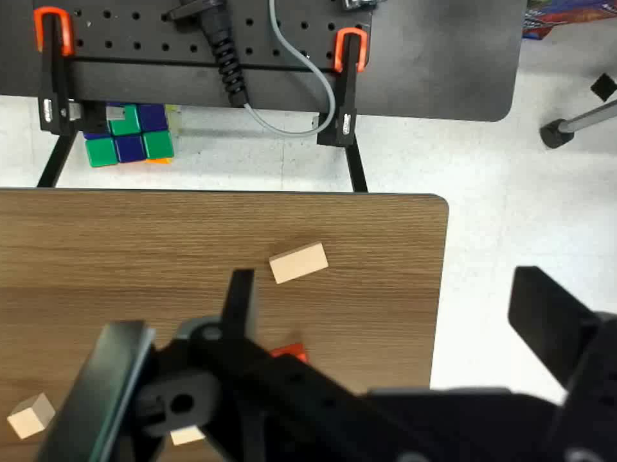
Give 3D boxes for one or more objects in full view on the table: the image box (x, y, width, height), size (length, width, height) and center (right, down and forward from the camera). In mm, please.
wooden block: [7, 393, 48, 46], [43, 38, 18], [-315, 210, 537] mm

